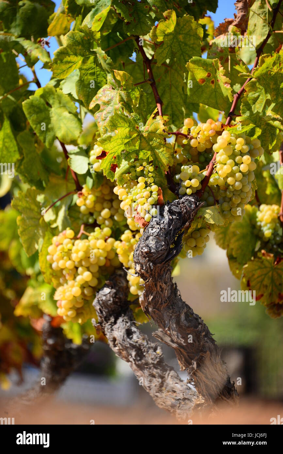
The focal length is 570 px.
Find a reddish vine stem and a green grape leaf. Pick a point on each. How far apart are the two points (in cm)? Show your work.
Reddish vine stem: at (150, 76), depth: about 96.0 cm
Green grape leaf: at (136, 143), depth: about 86.4 cm
Gap in the image plane: about 13.0 cm
Depth gap = 96.0 - 86.4 = 9.6 cm
Straight-line distance = sqrt(gap in the image plane^2 + depth gap^2) = sqrt(13.0^2 + 9.6^2) = 16.2 cm
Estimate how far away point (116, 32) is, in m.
0.995
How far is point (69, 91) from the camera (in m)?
1.019
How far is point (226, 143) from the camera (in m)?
0.851
